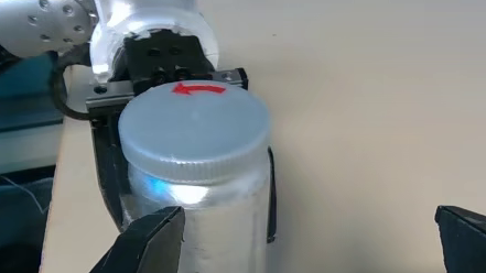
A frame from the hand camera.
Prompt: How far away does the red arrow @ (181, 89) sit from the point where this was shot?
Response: The depth is 0.151 meters.

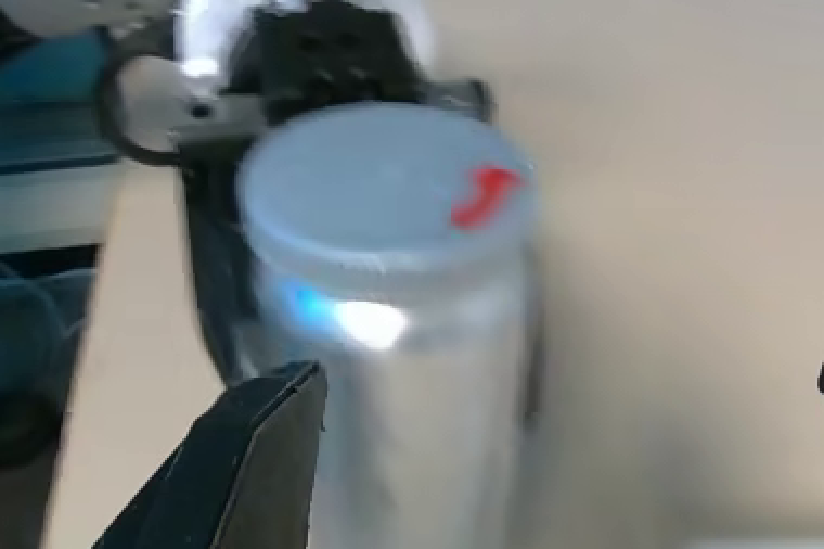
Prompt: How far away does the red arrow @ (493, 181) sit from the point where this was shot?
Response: The depth is 0.142 meters.

